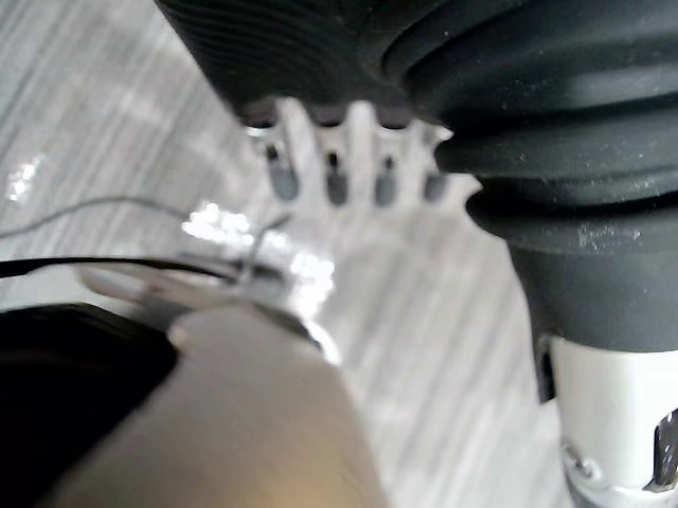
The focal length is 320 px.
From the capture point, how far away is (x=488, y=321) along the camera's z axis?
69.3 centimetres

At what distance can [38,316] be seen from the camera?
9.41 inches

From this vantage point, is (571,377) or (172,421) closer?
(571,377)

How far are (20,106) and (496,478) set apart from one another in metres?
1.12

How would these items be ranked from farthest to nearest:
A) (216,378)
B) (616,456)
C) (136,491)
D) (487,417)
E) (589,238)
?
(487,417) → (216,378) → (136,491) → (616,456) → (589,238)

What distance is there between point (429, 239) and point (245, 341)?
516 millimetres

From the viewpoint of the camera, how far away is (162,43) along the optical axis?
1.644 ft

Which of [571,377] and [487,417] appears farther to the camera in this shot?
[487,417]

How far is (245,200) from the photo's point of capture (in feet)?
1.80

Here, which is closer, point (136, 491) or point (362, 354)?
point (136, 491)

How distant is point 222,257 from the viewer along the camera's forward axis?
547 mm

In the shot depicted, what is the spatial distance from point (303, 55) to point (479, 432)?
0.82 metres

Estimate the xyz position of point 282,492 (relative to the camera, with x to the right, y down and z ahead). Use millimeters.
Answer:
(-21, 73, 102)

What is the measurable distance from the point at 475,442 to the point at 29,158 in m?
0.96

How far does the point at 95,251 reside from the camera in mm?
499

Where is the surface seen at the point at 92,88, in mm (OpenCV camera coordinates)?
(-384, -261, 482)

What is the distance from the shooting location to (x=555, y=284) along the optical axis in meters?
0.06

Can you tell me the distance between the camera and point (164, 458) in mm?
107

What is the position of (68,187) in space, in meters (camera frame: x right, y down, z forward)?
(-0.421, -0.112, 0.483)

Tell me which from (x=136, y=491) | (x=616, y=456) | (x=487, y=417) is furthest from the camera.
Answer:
(x=487, y=417)

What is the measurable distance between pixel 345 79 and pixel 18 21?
0.68 m

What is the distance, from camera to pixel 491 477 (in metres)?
0.73

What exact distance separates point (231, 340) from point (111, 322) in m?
0.13
